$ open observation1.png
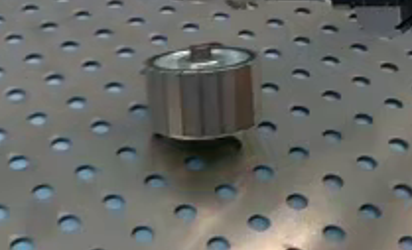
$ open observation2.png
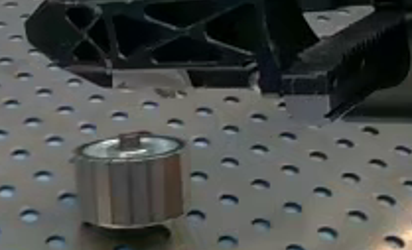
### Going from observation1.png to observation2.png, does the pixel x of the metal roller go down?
Yes

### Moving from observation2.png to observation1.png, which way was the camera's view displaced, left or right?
Left

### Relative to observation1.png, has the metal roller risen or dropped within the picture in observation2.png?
Dropped

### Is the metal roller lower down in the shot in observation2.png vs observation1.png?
Yes

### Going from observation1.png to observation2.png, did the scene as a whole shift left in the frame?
Yes

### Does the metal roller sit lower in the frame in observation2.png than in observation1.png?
Yes

